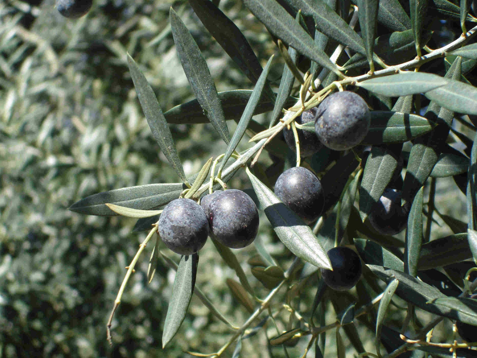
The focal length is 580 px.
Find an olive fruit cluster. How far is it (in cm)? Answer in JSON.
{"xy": [209, 220], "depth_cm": 17.5}
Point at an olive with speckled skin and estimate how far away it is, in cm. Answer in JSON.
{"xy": [342, 120], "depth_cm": 15.5}
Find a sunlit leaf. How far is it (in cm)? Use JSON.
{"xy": [155, 117], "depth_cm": 18.8}
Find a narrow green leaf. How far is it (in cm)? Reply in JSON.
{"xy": [430, 143], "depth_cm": 17.8}
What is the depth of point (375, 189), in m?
0.177
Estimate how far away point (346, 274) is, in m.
0.191
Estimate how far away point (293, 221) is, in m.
0.170
